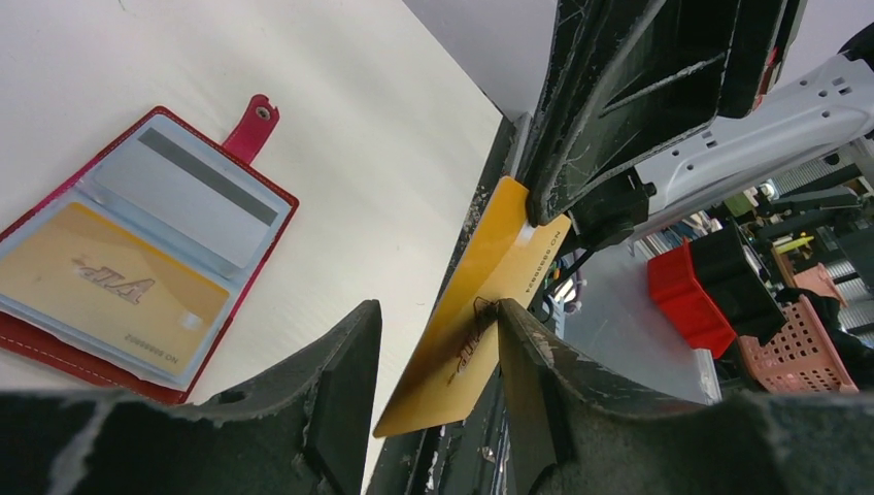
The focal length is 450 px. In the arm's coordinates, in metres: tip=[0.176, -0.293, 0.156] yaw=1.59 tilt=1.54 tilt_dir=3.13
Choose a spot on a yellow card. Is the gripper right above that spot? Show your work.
Yellow card: at (508, 257)
Going straight down, the gripper lands at: (438, 304)
Error right in the image ≈ 0.006 m
Error up in the image ≈ 0.007 m
Image right, in the arm's axes = (cos(yaw), sin(yaw)) = (cos(1.59), sin(1.59)) = (-0.019, 1.000)
Image up, in the arm's axes = (-sin(yaw), cos(yaw)) = (-1.000, -0.019)
Move = error right · image right + error up · image up = 0.006 · (-0.019, 1.000) + 0.007 · (-1.000, -0.019) = (-0.007, 0.006) m
New position = tip + move = (0.176, -0.293) + (-0.007, 0.006) = (0.169, -0.287) m
Length of the move = √((-0.007)² + 0.006²) = 0.009 m
Lined up (within 0.02 m)? 0.009 < 0.02, so yes
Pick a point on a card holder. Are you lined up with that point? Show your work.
Card holder: at (135, 255)
Going straight down, the gripper lands at: (438, 304)
Error right in the image ≈ -0.085 m
Error up in the image ≈ 0.058 m
Image right, in the arm's axes = (cos(yaw), sin(yaw)) = (cos(1.59), sin(1.59)) = (-0.019, 1.000)
Image up, in the arm's axes = (-sin(yaw), cos(yaw)) = (-1.000, -0.019)
Move = error right · image right + error up · image up = -0.085 · (-0.019, 1.000) + 0.058 · (-1.000, -0.019) = (-0.056, -0.086) m
New position = tip + move = (0.176, -0.293) + (-0.056, -0.086) = (0.120, -0.379) m
Length of the move = √((-0.056)² + (-0.086)²) = 0.103 m
Lined up (within 0.02 m)? 0.103 ≥ 0.02, so no
